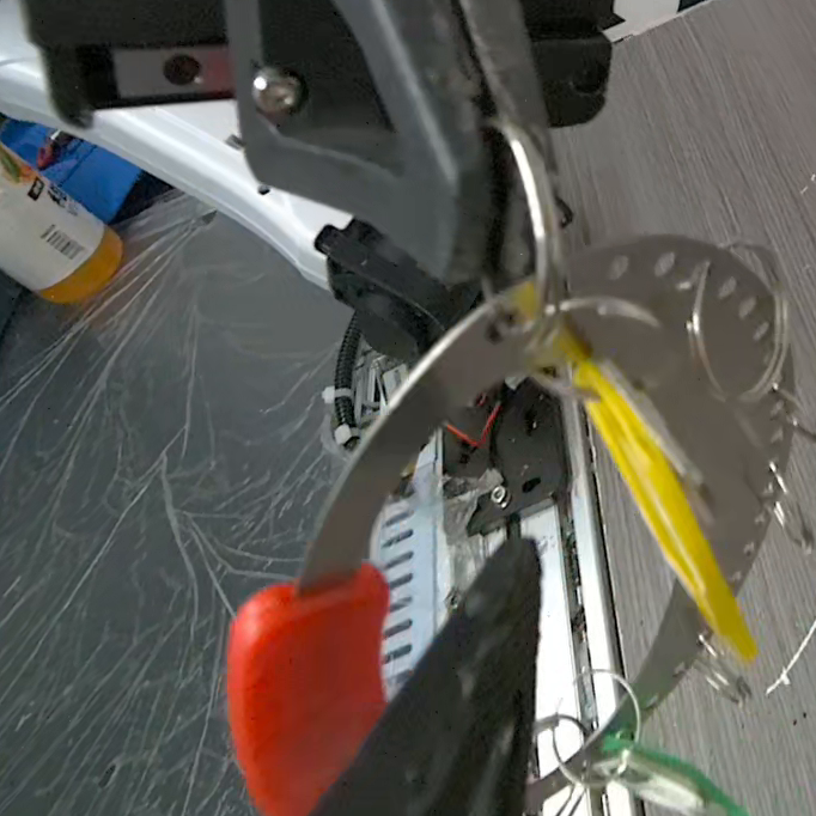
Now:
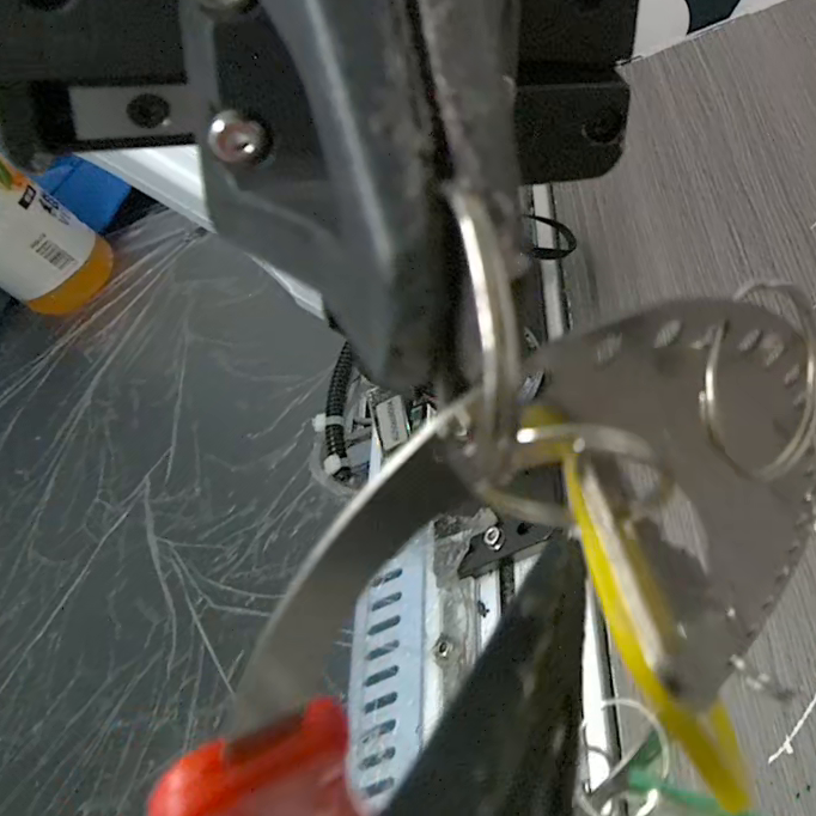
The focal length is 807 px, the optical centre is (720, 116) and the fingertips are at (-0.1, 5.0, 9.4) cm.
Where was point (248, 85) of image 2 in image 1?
[284, 45]
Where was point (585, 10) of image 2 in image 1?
out of view
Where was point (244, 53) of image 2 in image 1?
[280, 17]
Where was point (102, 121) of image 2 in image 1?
[141, 80]
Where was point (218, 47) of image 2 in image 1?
[261, 12]
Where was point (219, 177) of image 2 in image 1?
[261, 127]
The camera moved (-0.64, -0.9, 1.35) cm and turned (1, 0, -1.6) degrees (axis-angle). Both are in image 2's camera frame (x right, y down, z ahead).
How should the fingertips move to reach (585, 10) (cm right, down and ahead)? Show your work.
Match in image 1: out of view, so can't triangulate
Depth by eye ≈ 15.7 cm
Right of the camera = (x - centre x) · depth / focal length = (585 - 720) · 15.7 / 807 = -2.6 cm
Down from the camera = (y - centre y) · depth / focal length = (10 - 116) · 15.7 / 807 = -2.1 cm
Offset = (right, down, depth) - fingertips = (-2.6, -2.1, 15.7) - (-0.1, 5.0, 9.4) = (-2.5, -7.1, 6.3) cm
If I closed now, would that point be between the fingertips? no
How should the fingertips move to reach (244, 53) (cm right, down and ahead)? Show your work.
Match in image 1: (280, 17)
Lens distortion: small, but non-square pixels can throw off triangulation
Depth by eye ≈ 11.0 cm
Right of the camera = (x - centre x) · depth / focal length = (244 - 720) · 11.0 / 807 = -6.5 cm
Down from the camera = (y - centre y) · depth / focal length = (53 - 116) · 11.0 / 807 = -0.9 cm
Offset = (right, down, depth) - fingertips = (-6.5, -0.9, 11.0) - (-0.1, 5.0, 9.4) = (-6.4, -5.9, 1.6) cm
If I closed now, would that point be between the fingertips? no
